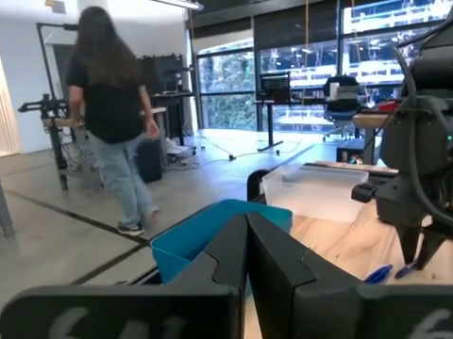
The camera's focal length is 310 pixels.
Q: What's the lateral misalignment of the blue pen at (378,277) relative to the jaws?
A. left by 0.197 m
B. right by 0.197 m
A: B
Q: What is the forward (approach-axis) distance from the jaw tips to the blue pen at (378,277)?
A. 0.126 m
B. 0.387 m
C. 0.221 m
A: C
Q: how about the blue pen at (378,277), up or down from the tool axis in the gripper cam?
A. down
B. up
A: A
